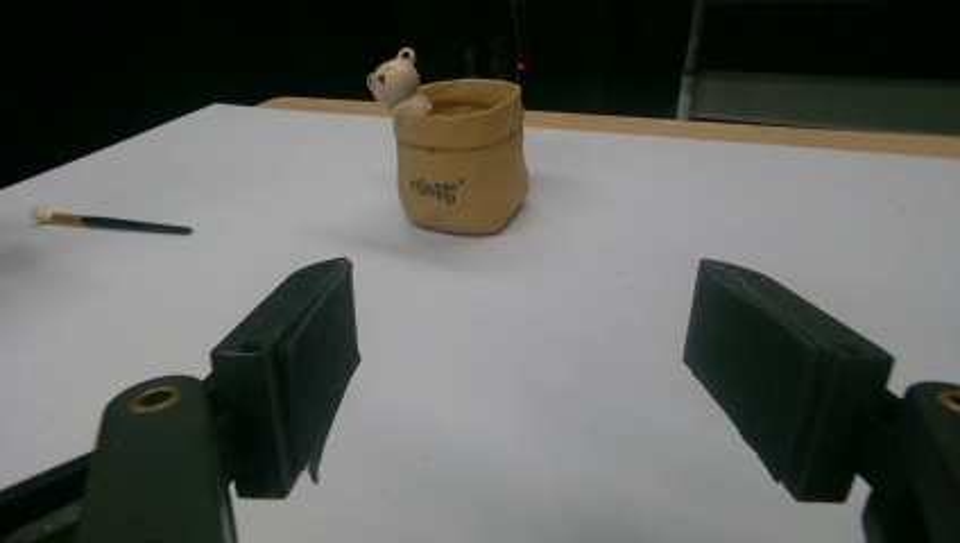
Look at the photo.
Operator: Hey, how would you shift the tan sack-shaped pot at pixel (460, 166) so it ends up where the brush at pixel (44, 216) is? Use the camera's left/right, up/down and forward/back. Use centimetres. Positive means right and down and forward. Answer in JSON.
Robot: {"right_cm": -34.7, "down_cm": 1.4, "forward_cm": 12.4}
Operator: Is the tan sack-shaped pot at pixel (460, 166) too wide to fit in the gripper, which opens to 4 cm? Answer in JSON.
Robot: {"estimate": true}
